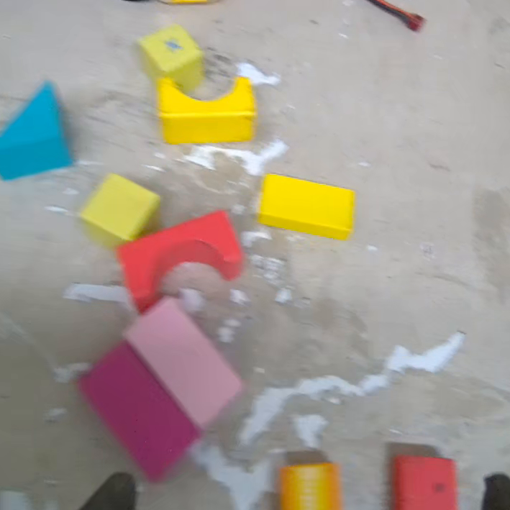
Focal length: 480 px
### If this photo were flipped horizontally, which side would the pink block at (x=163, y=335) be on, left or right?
Right.

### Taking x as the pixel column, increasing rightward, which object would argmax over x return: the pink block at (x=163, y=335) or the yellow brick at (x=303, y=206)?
The yellow brick.

